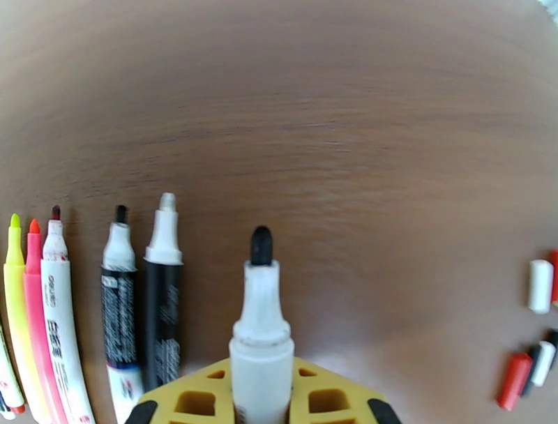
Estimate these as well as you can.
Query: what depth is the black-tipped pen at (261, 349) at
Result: About 56 mm
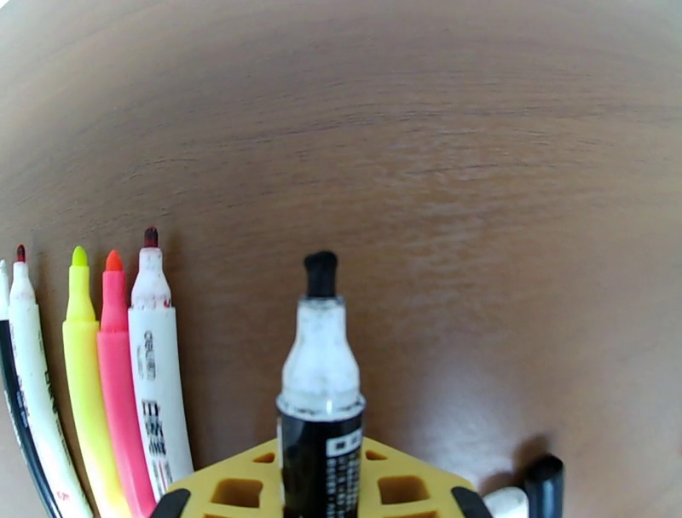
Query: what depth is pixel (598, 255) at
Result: About 97 mm
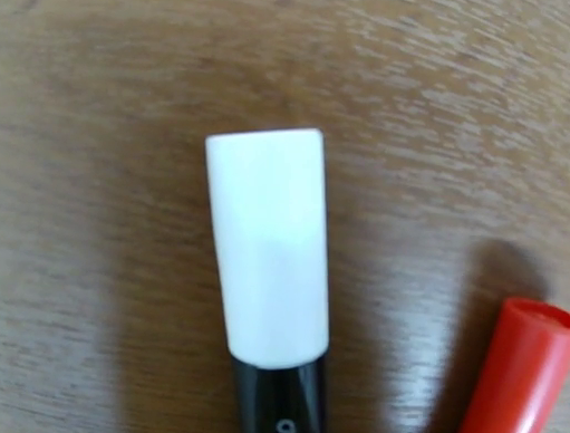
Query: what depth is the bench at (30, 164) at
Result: About 66 mm
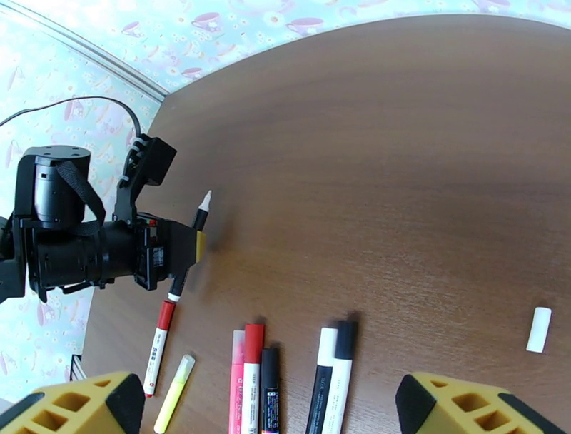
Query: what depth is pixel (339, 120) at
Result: About 309 mm
